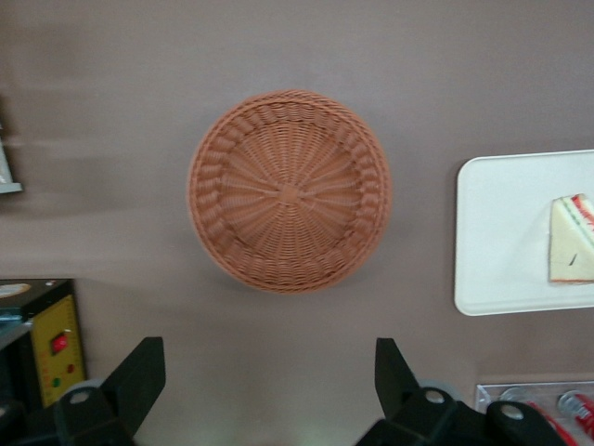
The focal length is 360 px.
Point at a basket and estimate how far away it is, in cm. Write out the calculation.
Position in the image: (290, 188)
Endpoints: (187, 191), (390, 191)
Apparent size = 390 - 187 = 203 px
Physical size ≈ 29.0 cm
Depth = focal length × physical size / apparent size = 360 × 29.0 / 203 = 51.4 cm
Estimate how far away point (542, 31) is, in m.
0.530
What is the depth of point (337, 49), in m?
0.531
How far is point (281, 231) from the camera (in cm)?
57.3
